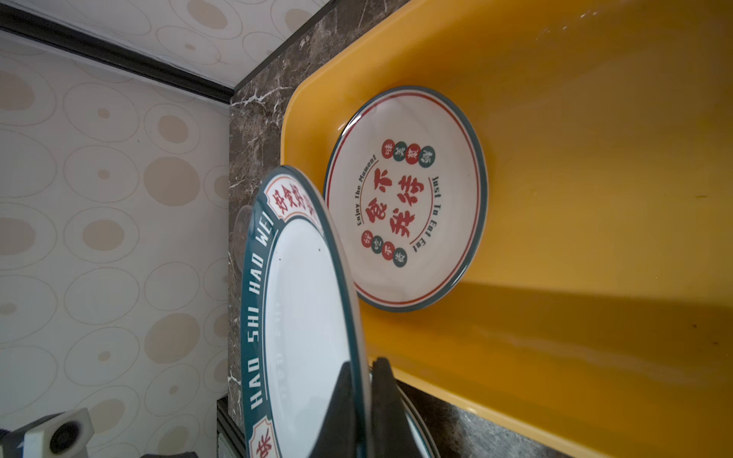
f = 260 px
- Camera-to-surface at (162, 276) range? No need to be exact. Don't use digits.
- fifty-seven centimetres
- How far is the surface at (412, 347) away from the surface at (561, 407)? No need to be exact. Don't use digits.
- ten centimetres
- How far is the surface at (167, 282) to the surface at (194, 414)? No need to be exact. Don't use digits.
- thirty-one centimetres
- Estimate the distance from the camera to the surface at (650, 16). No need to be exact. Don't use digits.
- fifteen centimetres
